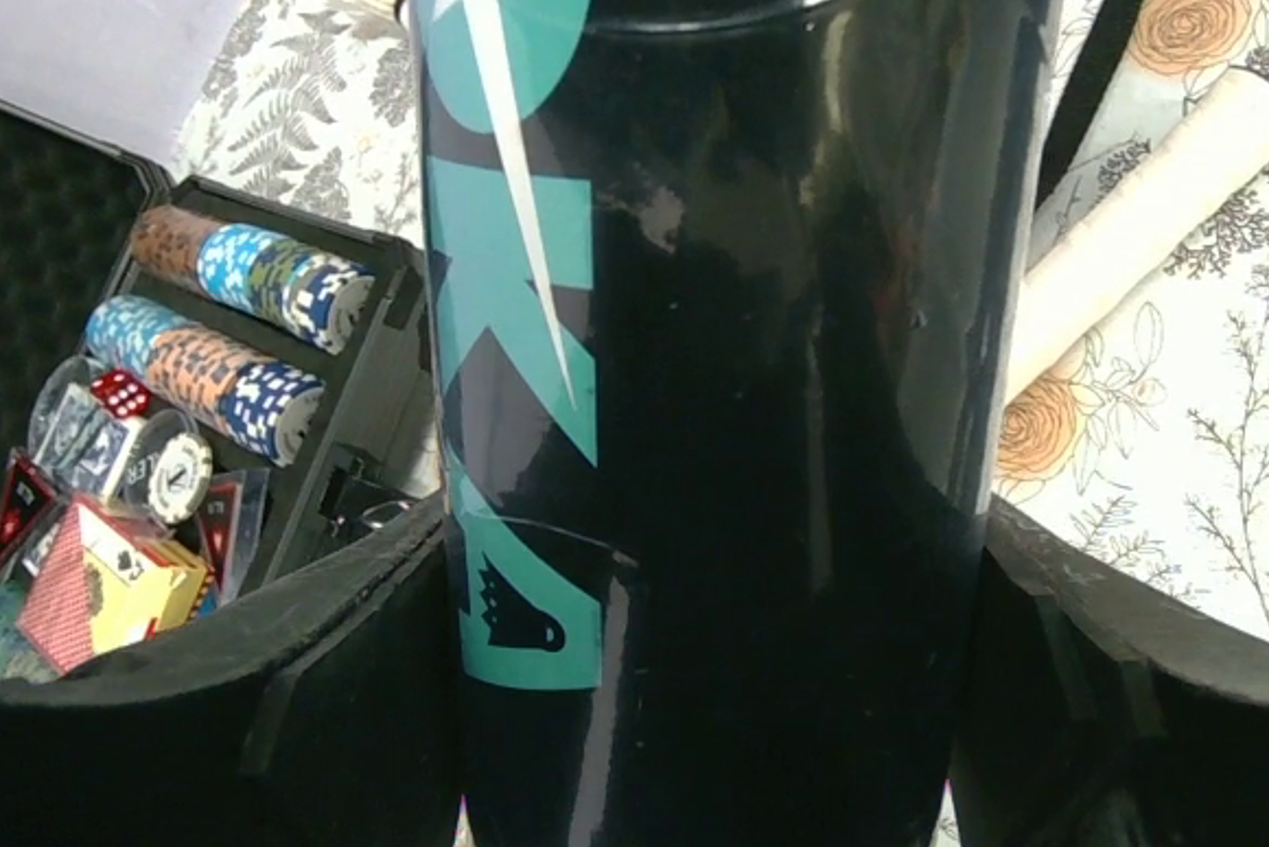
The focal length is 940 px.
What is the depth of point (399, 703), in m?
0.091
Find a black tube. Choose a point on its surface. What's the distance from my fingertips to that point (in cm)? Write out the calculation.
Where the fingertips would meet: pixel (723, 492), depth ≈ 14.9 cm
Black tube: pixel (736, 18), depth ≈ 6.8 cm
Forward = object depth - fingertip depth = 6.8 - 14.9 = -8.1 cm
Right of the fingertips ≈ 0.2 cm
Down from the fingertips ≈ -4.5 cm
Total distance = √(forward² + right² + down²) = √((-8.1)² + 0.2² + (-4.5)²) = 9.3 cm
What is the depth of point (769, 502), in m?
0.081
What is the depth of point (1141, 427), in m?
0.286
